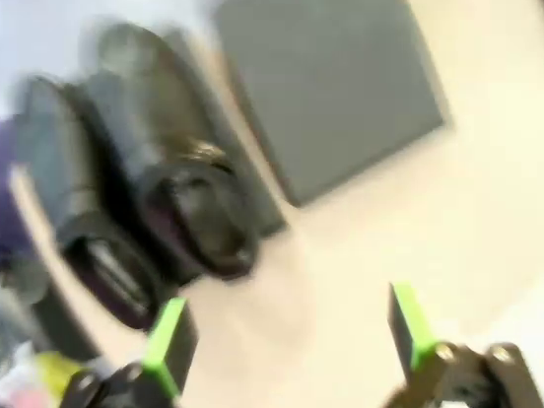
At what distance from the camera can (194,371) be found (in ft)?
1.448

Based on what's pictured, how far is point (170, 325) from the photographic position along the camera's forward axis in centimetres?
12.4

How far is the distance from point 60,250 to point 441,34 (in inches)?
21.57

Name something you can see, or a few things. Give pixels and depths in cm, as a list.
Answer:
- bare panel [329,75]: 35.4 cm

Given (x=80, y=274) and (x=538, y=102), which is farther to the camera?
(x=538, y=102)

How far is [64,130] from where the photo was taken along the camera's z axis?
277 millimetres

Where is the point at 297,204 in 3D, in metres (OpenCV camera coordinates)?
(0.027, 0.001, 0.383)

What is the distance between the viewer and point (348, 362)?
45.5cm

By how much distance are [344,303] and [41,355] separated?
1.394 m

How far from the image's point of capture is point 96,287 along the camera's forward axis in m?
0.275

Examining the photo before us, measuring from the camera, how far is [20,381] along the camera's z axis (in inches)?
44.78

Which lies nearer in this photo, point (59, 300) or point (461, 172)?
point (461, 172)

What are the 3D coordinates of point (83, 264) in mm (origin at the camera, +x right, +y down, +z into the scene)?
(-157, 50, 266)

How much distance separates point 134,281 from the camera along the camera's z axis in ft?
0.932

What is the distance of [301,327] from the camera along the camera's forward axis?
1.474 ft

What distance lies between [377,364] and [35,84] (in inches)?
21.30

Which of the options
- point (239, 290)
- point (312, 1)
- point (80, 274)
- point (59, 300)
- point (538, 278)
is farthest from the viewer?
point (59, 300)

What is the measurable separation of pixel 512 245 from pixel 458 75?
0.275 m
